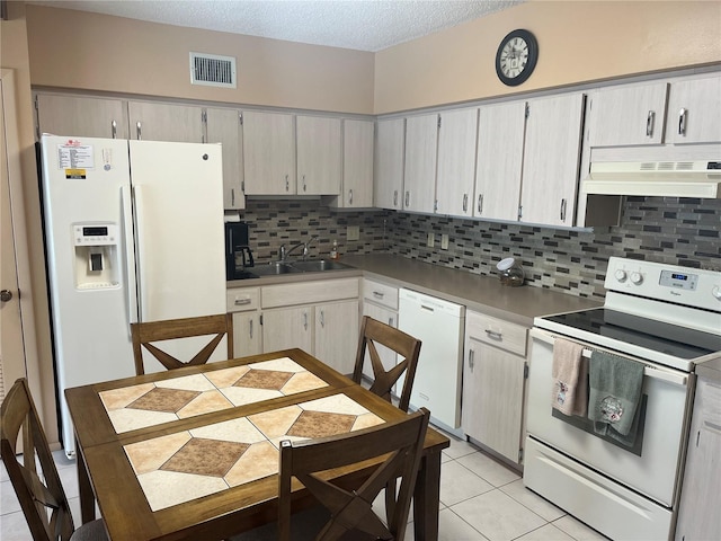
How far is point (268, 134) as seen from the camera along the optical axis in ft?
12.5

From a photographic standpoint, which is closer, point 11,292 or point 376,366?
point 376,366

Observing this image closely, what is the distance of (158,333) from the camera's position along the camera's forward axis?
7.82 ft

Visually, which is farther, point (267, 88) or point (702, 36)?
point (267, 88)

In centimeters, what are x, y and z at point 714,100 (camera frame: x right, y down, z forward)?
(142, -68, 219)

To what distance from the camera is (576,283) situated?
10.2 feet

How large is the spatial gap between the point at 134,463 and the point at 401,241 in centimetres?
334

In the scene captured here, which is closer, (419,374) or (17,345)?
(17,345)

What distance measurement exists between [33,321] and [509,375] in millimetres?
2530

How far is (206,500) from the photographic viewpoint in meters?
1.29

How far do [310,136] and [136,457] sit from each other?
2.89 metres

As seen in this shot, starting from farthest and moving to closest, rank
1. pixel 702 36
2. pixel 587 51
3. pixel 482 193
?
pixel 482 193 → pixel 587 51 → pixel 702 36

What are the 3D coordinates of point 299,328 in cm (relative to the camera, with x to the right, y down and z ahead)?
(-42, 40, 376)

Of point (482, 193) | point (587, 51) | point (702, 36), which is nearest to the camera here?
point (702, 36)

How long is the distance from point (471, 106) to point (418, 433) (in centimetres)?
253

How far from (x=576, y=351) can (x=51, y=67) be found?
10.3ft

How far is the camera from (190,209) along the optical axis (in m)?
3.01

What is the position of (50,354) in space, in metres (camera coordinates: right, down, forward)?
(-1.69, 0.46, 2.98)

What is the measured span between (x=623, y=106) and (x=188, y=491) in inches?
94.1

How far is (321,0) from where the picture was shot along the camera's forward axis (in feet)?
9.41

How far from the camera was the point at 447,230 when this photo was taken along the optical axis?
404 cm

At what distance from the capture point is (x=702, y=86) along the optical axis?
2.23 meters

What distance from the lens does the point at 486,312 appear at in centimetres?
290
